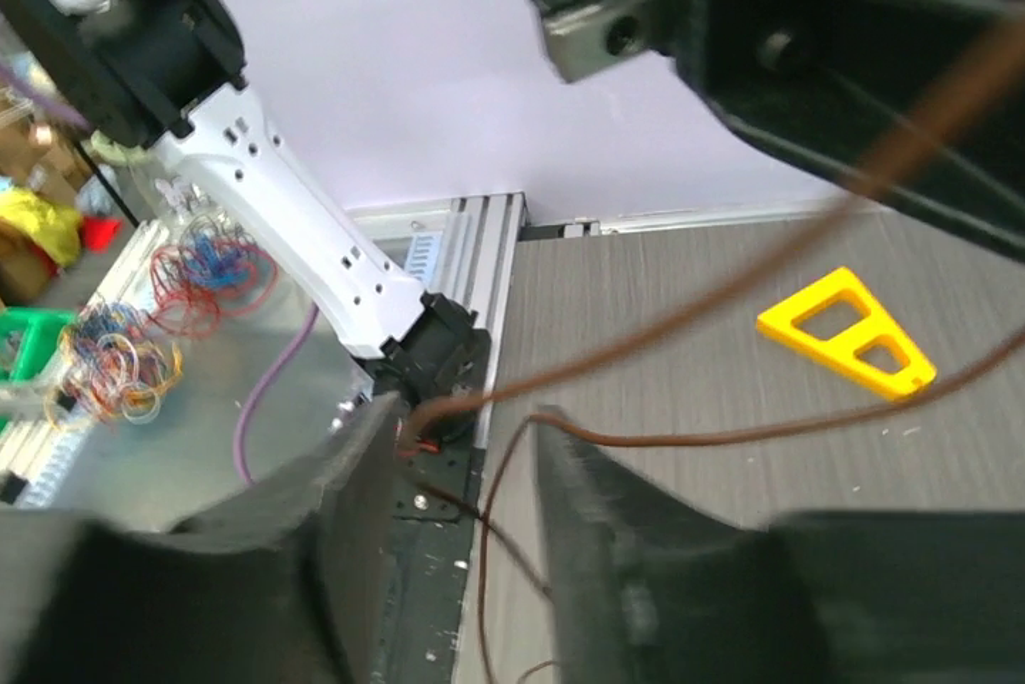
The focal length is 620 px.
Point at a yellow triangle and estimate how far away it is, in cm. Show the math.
Location: (839, 288)
Edges: (798, 292), (890, 399)
Span in pixels = sqrt((890 - 798)^2 + (399 - 292)^2) = 141 px
Physical span: about 11.7 cm
Depth = focal length * physical span / span in pixels = 620 * 11.7 / 141 = 51.4 cm
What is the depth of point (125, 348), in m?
0.666
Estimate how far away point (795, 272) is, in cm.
57.9
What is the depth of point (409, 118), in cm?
68.6
